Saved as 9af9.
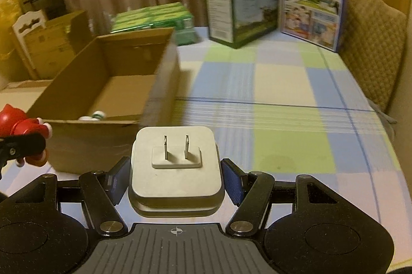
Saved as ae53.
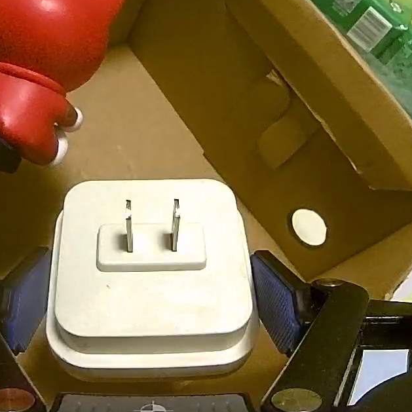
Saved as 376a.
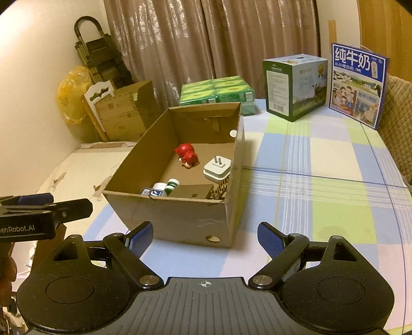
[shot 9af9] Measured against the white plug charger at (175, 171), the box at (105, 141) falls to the left in the image.
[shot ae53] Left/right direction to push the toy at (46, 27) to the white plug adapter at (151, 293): right.
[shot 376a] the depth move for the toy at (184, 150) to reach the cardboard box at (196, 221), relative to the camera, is closer
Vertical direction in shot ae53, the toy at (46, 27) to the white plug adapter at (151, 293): down.
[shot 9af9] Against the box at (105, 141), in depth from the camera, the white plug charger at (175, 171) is closer.
